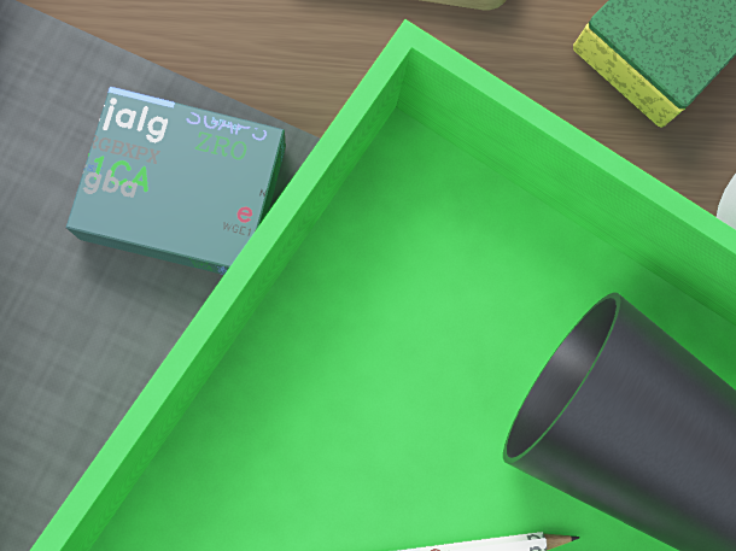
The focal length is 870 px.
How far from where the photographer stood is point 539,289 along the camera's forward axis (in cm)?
44.0

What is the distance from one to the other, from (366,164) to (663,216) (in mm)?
148

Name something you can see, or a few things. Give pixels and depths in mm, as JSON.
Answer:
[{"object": "box", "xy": [175, 181], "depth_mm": 412}]

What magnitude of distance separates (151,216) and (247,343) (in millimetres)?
76

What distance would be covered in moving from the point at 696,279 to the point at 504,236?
0.09 metres

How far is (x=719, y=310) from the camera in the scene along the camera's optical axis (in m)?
0.44

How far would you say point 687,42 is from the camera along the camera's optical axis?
1.438ft

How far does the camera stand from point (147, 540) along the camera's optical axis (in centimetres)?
40.6

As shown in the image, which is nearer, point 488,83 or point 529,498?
point 488,83

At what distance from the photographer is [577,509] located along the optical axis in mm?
421

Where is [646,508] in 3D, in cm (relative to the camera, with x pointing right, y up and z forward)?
(11.4, -9.5, 35.6)

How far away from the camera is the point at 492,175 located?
0.45 metres

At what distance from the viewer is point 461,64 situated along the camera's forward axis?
15.01 inches

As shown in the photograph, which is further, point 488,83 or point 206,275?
point 206,275

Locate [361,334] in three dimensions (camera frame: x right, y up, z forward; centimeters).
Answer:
(-0.3, -2.9, 43.0)

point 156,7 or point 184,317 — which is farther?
point 156,7

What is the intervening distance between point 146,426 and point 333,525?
0.11 meters

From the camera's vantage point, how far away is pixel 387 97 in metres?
0.41
